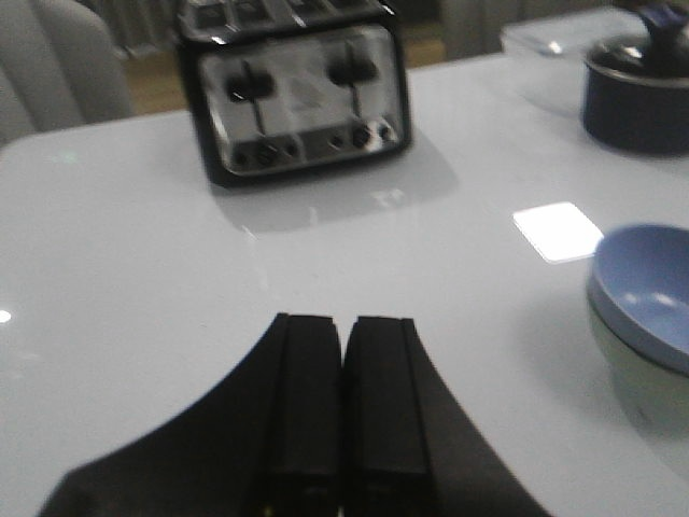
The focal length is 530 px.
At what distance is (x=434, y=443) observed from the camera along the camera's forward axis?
0.257 ft

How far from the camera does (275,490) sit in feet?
0.239

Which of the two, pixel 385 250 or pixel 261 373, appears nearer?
pixel 261 373

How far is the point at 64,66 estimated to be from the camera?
1407 mm

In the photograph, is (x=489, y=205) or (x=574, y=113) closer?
(x=489, y=205)

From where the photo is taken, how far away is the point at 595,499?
31.5 cm

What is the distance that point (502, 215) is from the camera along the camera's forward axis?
560 mm

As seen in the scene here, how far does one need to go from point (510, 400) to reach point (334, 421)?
1.076 ft

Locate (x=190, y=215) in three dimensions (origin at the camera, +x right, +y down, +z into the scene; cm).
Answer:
(-18.1, -2.2, 61.5)

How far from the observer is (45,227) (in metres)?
0.622

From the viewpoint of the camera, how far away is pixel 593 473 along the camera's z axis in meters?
0.328

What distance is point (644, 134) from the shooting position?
62.5cm

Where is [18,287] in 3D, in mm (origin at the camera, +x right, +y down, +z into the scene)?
(-327, 53, 533)

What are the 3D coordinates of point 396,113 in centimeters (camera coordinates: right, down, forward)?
(6.1, -14.4, 63.0)

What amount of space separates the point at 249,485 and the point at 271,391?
0.021m

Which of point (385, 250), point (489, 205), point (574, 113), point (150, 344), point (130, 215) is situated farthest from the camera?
point (574, 113)

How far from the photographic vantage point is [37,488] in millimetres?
350

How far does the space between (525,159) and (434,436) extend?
2.036 ft

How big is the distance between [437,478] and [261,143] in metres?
0.571

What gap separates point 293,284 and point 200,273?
0.099 metres

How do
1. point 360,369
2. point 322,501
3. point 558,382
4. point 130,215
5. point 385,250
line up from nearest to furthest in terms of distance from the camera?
point 322,501 → point 360,369 → point 558,382 → point 385,250 → point 130,215

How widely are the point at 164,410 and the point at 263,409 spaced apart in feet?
1.149
